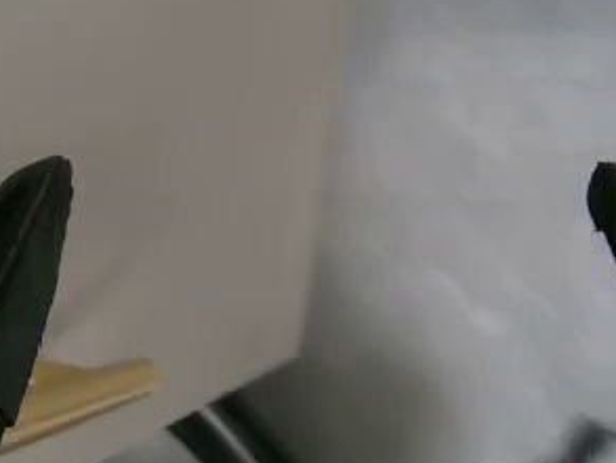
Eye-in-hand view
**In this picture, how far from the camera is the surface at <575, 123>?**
710 millimetres.

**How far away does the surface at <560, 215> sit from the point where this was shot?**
710 millimetres.

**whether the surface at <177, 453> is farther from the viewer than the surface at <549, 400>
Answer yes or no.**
No.

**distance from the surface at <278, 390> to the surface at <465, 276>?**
236 millimetres.

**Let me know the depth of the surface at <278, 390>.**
765 millimetres.

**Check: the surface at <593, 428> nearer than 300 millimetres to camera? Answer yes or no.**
No.

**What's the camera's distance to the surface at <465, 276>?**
724 millimetres.

